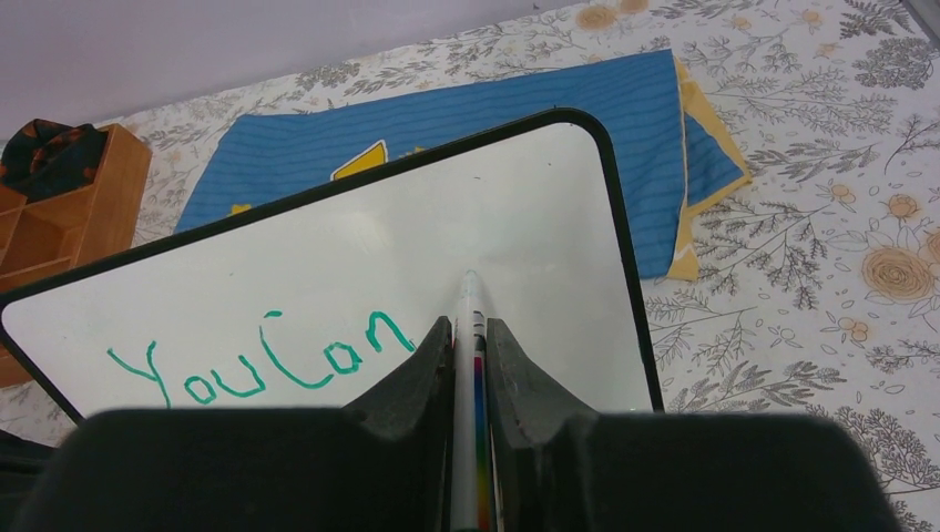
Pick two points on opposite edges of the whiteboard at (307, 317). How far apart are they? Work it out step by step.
Physical span ≈ 30.0 cm
Edge pixels: (31, 371), (631, 254)
Apparent span = √((631 - 31)² + (371 - 254)²) = 611 px
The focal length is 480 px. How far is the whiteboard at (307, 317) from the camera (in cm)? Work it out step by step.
Distance from the camera = focal length × physical span / apparent span = 480 × 30.0 / 611 = 23.6 cm
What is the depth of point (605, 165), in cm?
19.4
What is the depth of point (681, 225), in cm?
34.0
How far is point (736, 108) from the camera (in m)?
0.407
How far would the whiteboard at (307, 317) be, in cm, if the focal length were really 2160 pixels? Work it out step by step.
Distance from the camera = focal length × physical span / apparent span = 2160 × 30.0 / 611 = 106.1 cm
